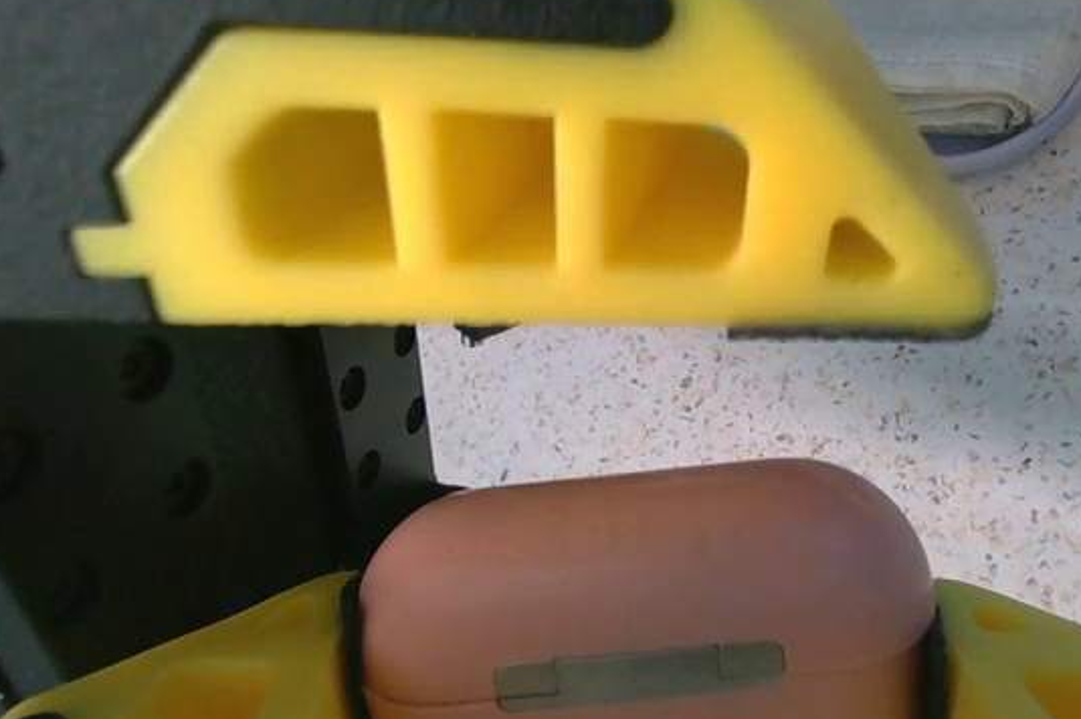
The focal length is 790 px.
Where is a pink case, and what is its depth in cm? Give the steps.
Pixel: (669, 641)
Edges: (364, 636), (922, 636)
Size in the image = 922 − 364 = 558 px
Physical size ≈ 5.1 cm
Depth = focal length × physical size / size in the image = 790 × 5.1 / 558 = 7.2 cm
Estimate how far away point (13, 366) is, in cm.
6.8
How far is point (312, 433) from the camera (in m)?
0.110
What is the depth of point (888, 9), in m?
0.239
